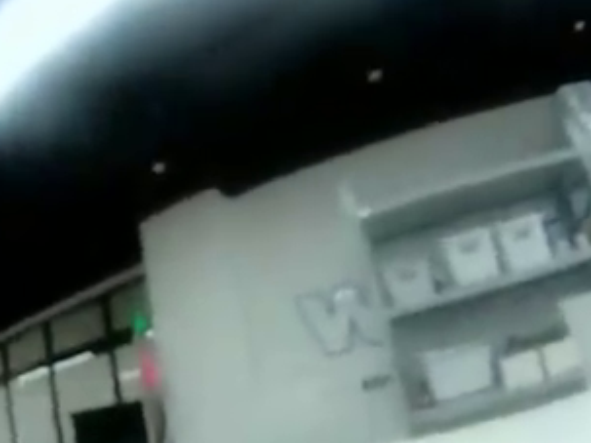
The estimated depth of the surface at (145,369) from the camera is 323.3 cm.
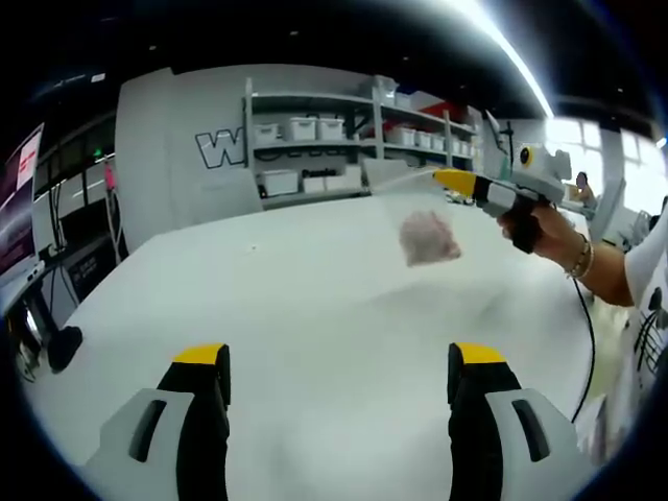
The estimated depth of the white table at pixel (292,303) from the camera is 29.3 cm.
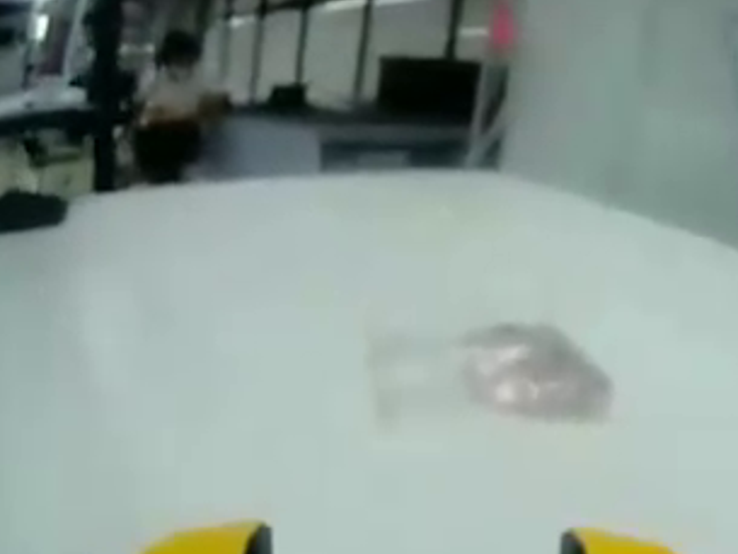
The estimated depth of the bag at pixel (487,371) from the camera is 29.2 cm.
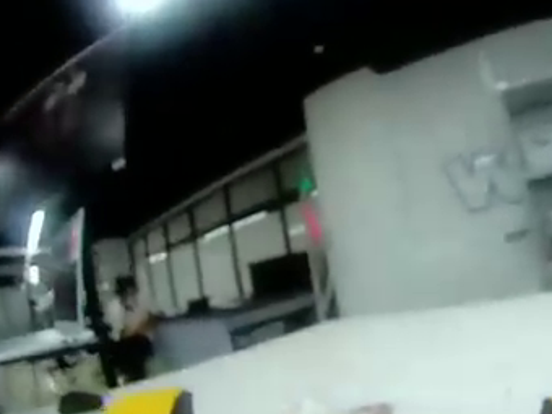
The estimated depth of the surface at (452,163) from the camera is 275.7 cm.
